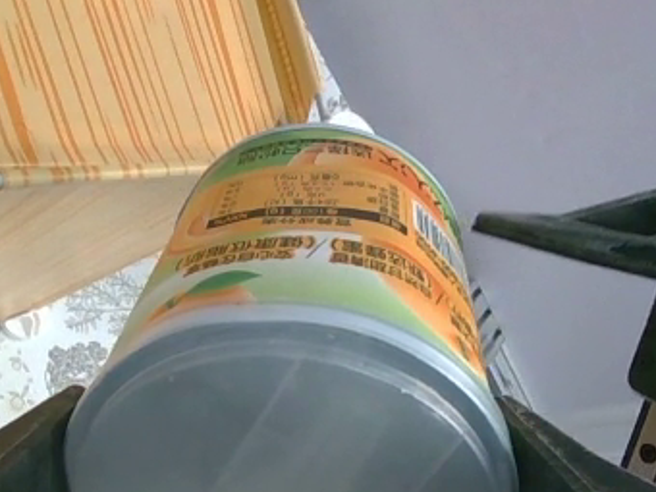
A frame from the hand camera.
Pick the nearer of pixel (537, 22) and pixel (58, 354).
pixel (58, 354)
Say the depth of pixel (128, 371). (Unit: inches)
4.1
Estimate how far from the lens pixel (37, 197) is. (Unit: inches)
9.0
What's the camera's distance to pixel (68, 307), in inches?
21.2
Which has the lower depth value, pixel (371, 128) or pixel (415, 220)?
pixel (415, 220)
